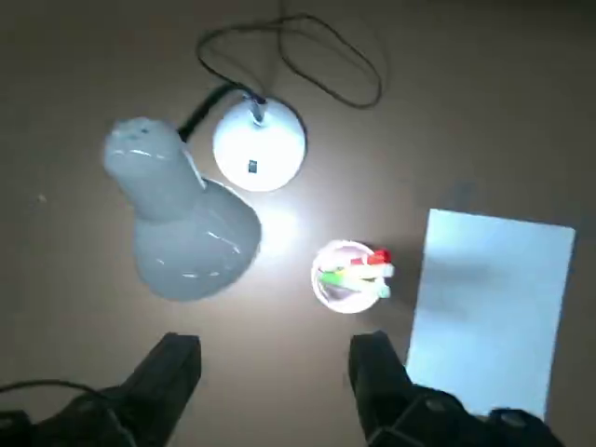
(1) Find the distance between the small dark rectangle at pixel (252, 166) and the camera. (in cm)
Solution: approximately 51.6 cm
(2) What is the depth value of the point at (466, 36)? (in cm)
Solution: approximately 53.1 cm
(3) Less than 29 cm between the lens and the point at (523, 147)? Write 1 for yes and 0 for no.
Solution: 0
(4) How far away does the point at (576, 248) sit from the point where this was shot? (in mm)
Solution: approximately 530 mm
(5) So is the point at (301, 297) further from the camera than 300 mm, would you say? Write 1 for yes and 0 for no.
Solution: 1
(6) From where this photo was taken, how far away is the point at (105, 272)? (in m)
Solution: approximately 0.564 m
